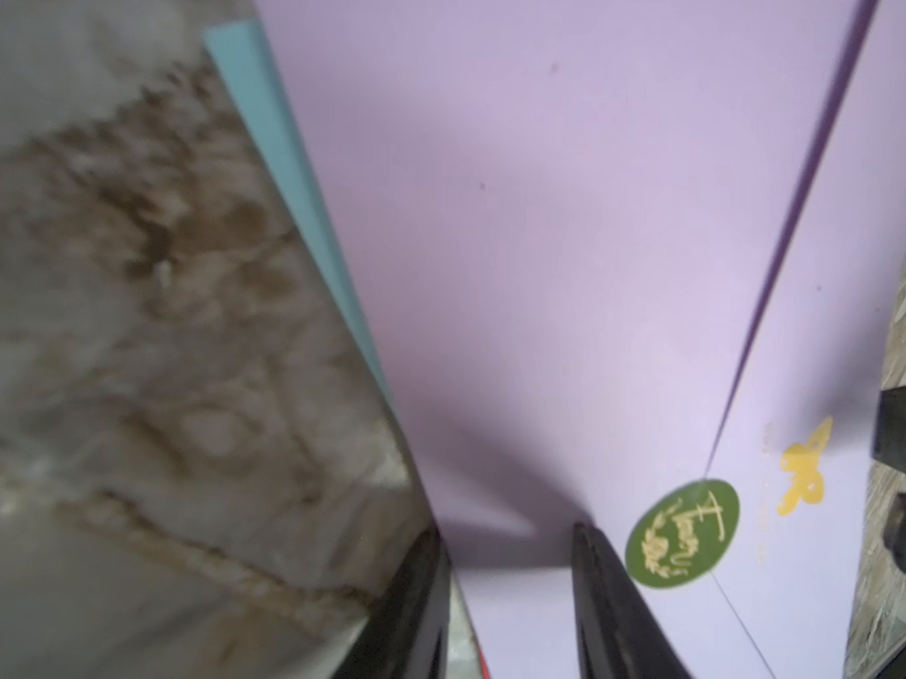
For the lilac paper envelope @ (562, 82), what's the left/right correction for the gripper? Tell me briefly.

Approximately 0.7 cm right.

Vertical misalignment, gripper frame, to the lilac paper envelope @ (562, 82): how much and which way? Tell me briefly.

Moving 8.5 cm up aligns it.

How far is the green seal @ (680, 541) laterally from where the fingertips are? Tell me briefly.

Just about 3.9 cm right.

